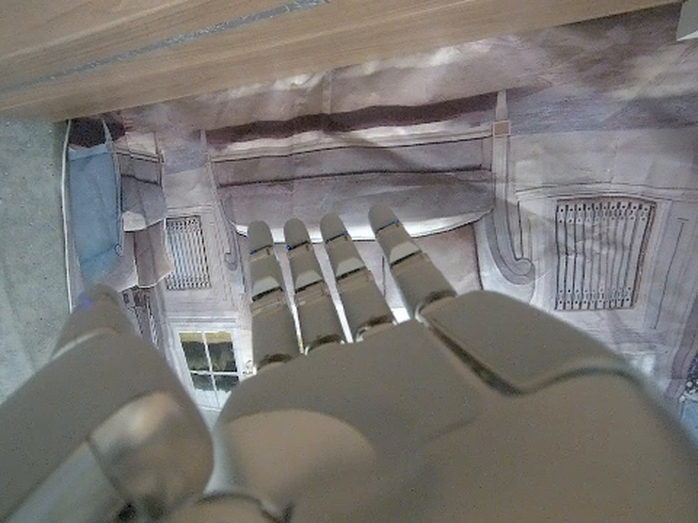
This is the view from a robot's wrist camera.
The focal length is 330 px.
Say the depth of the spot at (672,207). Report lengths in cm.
59.8
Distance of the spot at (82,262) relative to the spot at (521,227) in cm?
111.0
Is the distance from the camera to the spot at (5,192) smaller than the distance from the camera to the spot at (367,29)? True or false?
False.
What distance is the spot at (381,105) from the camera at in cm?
63.3
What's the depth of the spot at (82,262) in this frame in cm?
84.9
